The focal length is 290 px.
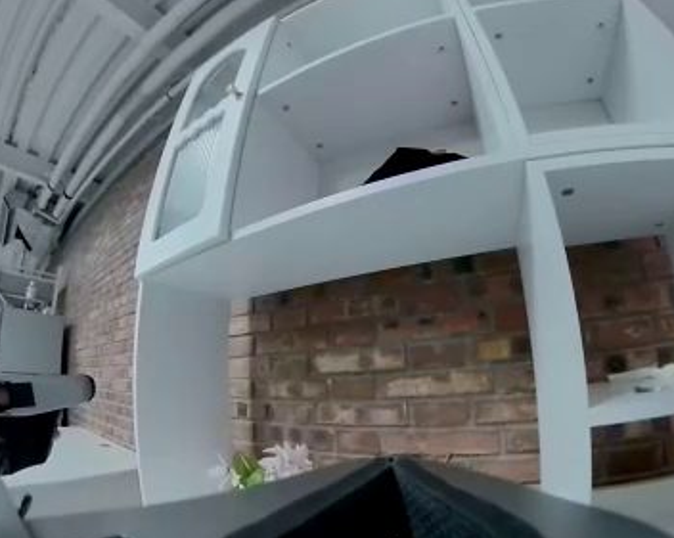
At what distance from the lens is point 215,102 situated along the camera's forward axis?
0.625m

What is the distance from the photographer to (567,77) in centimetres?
41.0

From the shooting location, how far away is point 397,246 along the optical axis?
45.8 cm

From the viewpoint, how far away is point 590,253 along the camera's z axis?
0.415 metres

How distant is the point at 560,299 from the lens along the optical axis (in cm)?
20.5

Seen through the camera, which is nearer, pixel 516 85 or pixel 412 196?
pixel 412 196

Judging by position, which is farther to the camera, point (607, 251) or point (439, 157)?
point (607, 251)

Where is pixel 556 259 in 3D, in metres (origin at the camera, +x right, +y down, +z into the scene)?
(0.192, -0.015, 0.214)

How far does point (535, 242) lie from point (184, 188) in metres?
0.597

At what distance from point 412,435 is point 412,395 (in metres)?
0.082

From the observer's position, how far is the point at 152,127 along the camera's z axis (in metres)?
1.750

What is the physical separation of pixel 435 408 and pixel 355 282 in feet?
1.068

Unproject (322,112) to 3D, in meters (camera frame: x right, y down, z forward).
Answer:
(-0.037, -0.327, 0.588)

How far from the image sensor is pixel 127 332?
4.062ft

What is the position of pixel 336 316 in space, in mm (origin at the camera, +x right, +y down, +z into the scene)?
(-4, 109, 659)

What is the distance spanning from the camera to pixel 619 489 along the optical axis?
0.226 meters

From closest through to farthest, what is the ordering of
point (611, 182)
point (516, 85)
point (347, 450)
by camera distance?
point (611, 182) → point (516, 85) → point (347, 450)

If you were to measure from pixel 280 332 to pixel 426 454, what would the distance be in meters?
0.456

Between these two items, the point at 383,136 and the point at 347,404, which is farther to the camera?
the point at 383,136

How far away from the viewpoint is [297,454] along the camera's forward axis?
46.0 centimetres

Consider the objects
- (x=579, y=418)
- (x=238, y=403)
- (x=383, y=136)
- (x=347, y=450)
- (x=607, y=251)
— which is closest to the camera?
(x=579, y=418)

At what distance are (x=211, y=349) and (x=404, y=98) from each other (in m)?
0.693

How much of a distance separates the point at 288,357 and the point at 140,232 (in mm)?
1203
